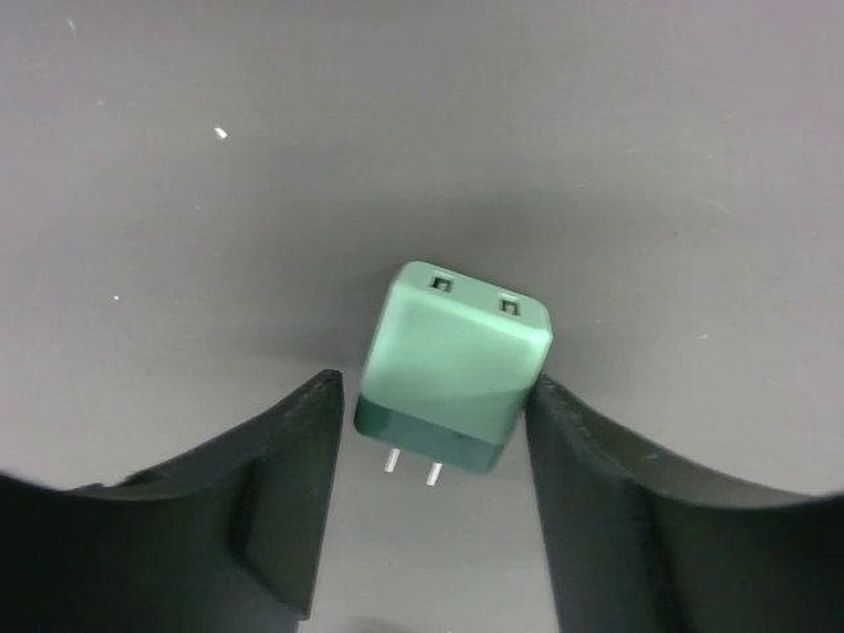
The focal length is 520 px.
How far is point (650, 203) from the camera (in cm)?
12.8
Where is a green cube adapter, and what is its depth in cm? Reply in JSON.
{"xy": [462, 343], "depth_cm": 11.9}
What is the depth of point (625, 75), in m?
0.117
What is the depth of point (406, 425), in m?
0.130
